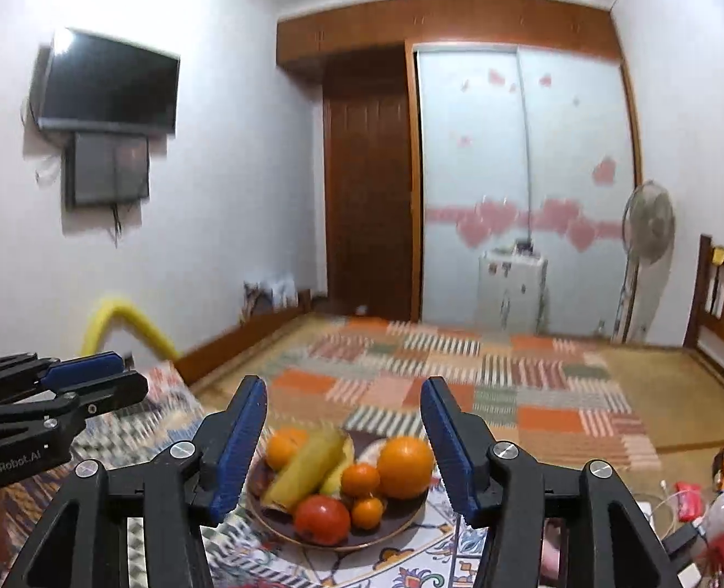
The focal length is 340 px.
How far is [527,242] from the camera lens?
1740 mm

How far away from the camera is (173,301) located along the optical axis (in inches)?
59.86

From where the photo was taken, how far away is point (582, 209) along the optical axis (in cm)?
176.4

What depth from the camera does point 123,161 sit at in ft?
3.497

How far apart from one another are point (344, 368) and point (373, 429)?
13.17 inches

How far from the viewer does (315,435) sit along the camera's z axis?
0.325 meters

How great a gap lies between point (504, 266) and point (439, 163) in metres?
0.809

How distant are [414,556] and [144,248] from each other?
61.65 inches

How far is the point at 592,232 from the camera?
5.805 feet

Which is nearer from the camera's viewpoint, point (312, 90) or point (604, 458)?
point (604, 458)

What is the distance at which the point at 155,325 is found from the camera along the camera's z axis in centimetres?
140.8

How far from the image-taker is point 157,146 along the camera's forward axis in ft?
4.296

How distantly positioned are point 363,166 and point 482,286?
1588 millimetres

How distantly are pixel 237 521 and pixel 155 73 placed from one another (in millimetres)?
1695

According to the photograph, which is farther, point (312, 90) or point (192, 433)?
point (312, 90)

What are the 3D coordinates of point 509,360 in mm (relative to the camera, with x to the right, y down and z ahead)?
(514, 225, 1088)

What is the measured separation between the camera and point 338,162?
112.17 inches

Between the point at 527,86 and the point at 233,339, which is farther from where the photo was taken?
the point at 527,86

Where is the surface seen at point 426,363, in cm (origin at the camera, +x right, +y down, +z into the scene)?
(21.1, 22.7, 108.5)

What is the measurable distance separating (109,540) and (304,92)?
10.432 feet

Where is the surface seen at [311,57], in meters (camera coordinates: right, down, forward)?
(-0.347, -1.761, 2.065)

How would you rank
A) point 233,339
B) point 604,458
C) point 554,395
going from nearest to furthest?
point 604,458 < point 554,395 < point 233,339

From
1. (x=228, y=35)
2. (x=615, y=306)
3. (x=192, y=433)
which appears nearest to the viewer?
(x=192, y=433)
